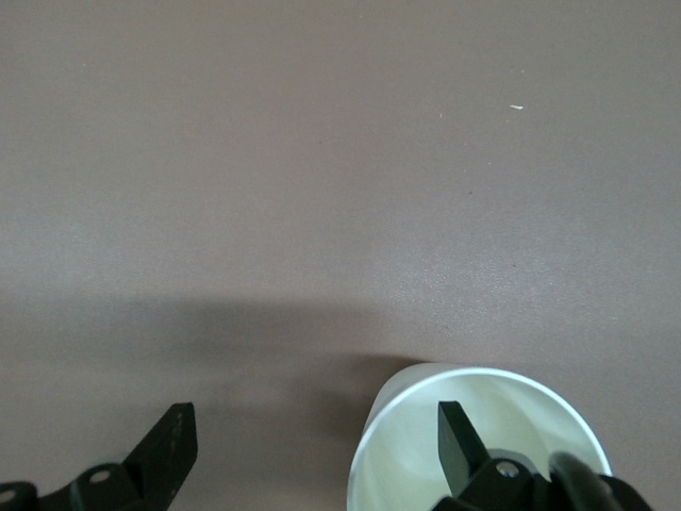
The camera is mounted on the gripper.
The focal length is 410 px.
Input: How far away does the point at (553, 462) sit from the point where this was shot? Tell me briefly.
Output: 11.1 centimetres.
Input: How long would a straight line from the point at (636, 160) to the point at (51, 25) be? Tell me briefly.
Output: Straight line: 32.9 centimetres.
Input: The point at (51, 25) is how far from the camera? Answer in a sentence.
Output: It's about 23.7 centimetres away.
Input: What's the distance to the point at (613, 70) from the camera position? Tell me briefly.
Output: Somewhere near 21.1 centimetres.
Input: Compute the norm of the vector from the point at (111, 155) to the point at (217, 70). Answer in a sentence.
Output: It's about 7.5 centimetres.
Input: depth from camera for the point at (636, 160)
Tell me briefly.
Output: 20.5 centimetres, roughly.
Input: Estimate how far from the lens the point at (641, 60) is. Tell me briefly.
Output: Somewhere near 21.1 centimetres.
